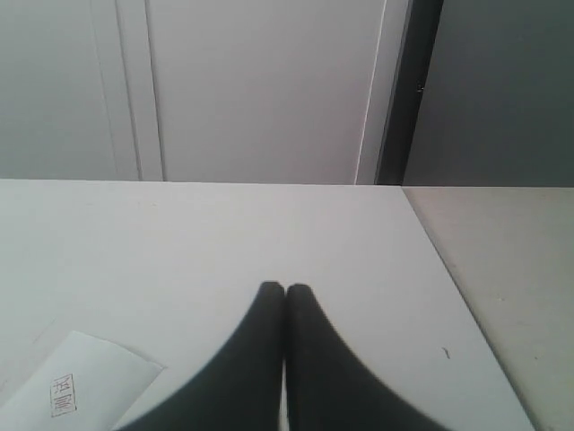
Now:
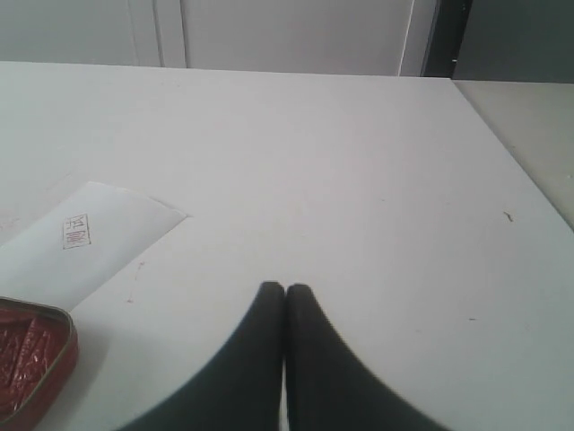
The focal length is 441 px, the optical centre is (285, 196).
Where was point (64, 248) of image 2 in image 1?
[52, 416]
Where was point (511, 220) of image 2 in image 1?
[448, 357]
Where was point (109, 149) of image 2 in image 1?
[90, 291]
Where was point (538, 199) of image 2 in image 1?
[472, 329]
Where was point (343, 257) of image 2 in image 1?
hidden
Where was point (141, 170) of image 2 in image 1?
[120, 315]
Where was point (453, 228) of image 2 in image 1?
[400, 367]
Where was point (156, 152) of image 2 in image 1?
[133, 291]
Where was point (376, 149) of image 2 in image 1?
[333, 276]
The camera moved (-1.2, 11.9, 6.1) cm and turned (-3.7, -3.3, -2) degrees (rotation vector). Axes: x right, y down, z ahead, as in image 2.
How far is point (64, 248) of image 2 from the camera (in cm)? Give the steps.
Match in image 1: (52, 416)
Lens distortion: small
Without the rotation = (52, 416) rotated by (3.7, 3.3, 2) degrees = (83, 369)
Shift in y = 369 - 248 = 121 px
Pixels from centre = 369 - 196 = 173 px
Depth = (focal length * move down - pixels from centre * move ahead) / shift = (441 * 11.9 - 173 * 6.1) / 121 = (5247.9 - 1055.3) / 121 = 4192.6 / 121 = 34.6 cm
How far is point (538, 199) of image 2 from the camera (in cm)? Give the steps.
Match in image 1: (472, 329)
Lens distortion: small
Without the rotation = (472, 329) rotated by (3.7, 3.3, 2) degrees = (495, 308)
Shift in y = 308 - 199 = 109 px
Pixels from centre = 308 - 196 = 112 px
Depth = (focal length * move down - pixels from centre * move ahead) / shift = (441 * 11.9 - 112 * 6.1) / 109 = (5247.9 - 683.2) / 109 = 4564.7 / 109 = 41.9 cm
